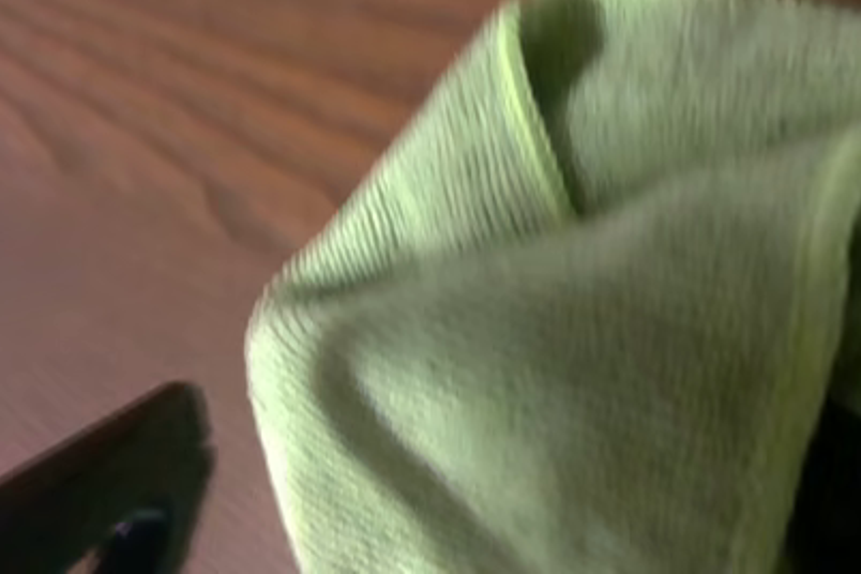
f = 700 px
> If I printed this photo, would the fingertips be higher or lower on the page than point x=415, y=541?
higher
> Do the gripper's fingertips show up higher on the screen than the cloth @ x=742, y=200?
no
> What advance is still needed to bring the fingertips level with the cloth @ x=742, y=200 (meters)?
0.013 m
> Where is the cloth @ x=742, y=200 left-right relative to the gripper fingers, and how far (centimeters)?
3.5 cm to the right
